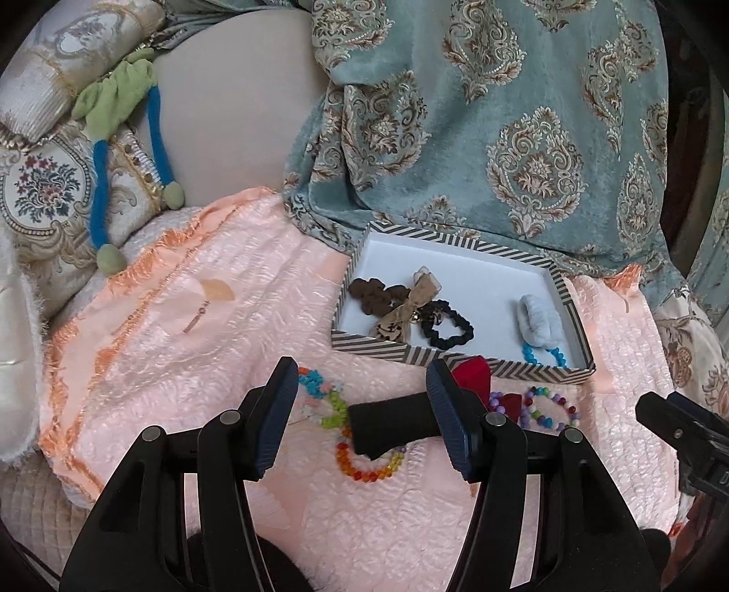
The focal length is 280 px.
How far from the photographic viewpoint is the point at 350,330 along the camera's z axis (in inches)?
12.80

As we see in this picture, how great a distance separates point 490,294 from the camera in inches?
14.99

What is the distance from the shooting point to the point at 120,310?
31.9cm

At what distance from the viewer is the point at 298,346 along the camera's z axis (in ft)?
0.987

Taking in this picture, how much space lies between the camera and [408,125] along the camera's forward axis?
1.397 ft

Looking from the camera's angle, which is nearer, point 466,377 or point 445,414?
point 445,414

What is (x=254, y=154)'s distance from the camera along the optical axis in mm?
537

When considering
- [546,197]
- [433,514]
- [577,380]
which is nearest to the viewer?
[433,514]

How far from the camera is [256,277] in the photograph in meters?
0.390

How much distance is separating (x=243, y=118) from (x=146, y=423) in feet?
1.948

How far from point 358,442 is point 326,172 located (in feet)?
1.380

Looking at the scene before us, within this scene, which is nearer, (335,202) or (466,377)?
(466,377)

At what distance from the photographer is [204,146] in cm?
53.3

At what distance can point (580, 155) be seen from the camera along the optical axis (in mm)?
356

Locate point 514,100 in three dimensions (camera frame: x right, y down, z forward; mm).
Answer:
(284, -367, 367)

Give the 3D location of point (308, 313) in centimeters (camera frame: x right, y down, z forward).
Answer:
(-6.4, 1.7, 34.1)

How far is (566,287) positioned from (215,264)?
57.5cm

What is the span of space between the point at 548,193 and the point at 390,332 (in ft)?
1.358

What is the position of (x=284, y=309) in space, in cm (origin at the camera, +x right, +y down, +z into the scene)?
(-9.0, 1.3, 32.6)

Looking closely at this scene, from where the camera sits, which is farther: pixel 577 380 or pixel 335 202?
pixel 335 202

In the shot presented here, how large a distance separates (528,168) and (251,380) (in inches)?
21.61

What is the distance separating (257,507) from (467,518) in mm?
176

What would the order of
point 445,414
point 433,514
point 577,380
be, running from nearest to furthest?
point 445,414, point 433,514, point 577,380
